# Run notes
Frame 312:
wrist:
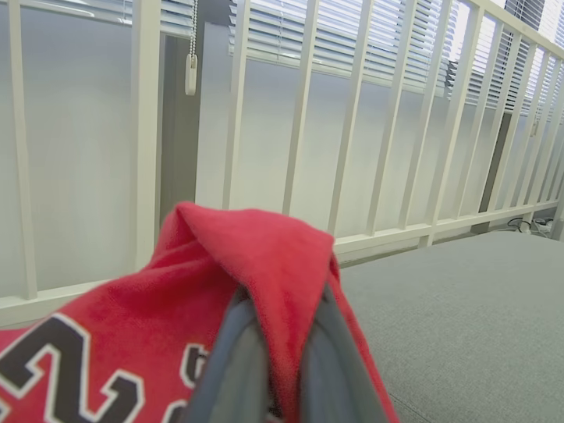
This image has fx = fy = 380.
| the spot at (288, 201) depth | 0.99 metres |
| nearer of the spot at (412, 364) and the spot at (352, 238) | The spot at (412, 364) |
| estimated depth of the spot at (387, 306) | 0.60 metres |
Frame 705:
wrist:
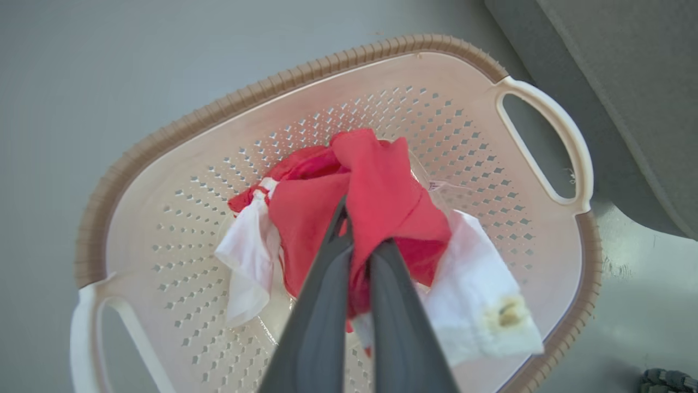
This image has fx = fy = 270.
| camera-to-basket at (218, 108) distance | 0.15 metres |
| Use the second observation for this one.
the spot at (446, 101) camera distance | 0.22 metres |
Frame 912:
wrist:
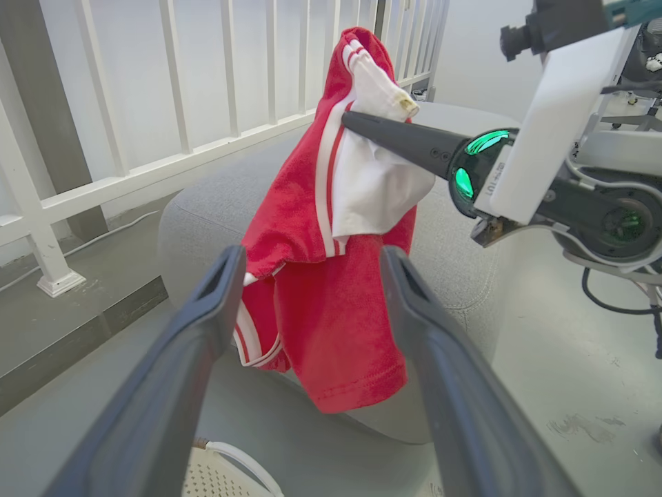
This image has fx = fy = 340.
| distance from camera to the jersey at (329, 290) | 0.23 metres |
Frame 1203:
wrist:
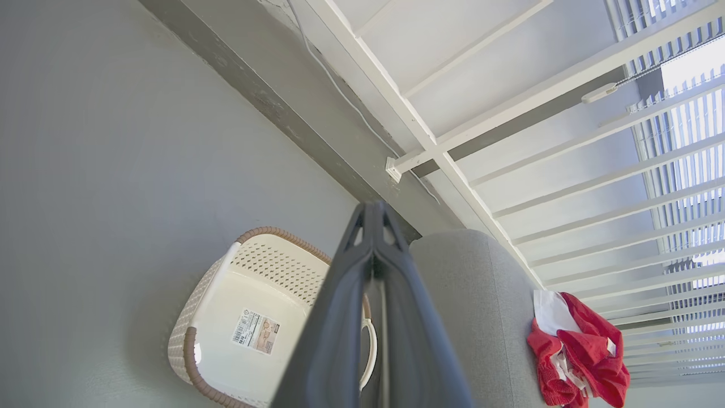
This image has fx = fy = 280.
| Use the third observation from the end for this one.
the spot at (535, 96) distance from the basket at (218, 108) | 0.20 metres |
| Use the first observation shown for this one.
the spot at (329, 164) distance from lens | 1.29 metres |
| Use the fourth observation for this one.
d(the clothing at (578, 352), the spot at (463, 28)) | 0.85 metres |
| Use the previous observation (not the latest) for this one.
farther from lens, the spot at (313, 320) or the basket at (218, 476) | The basket at (218, 476) |
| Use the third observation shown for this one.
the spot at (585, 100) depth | 0.13 metres |
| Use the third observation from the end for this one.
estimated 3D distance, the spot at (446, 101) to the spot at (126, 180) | 0.23 metres |
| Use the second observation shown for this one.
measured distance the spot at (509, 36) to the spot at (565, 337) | 0.32 metres |
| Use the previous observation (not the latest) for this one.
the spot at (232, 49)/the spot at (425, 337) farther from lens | The spot at (232, 49) |
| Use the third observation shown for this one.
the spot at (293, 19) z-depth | 1.24 metres |
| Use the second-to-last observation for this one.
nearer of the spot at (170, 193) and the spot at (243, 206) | The spot at (243, 206) |
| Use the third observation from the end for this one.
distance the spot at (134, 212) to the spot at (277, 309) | 0.15 metres |
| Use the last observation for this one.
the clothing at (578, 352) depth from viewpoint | 0.48 metres |
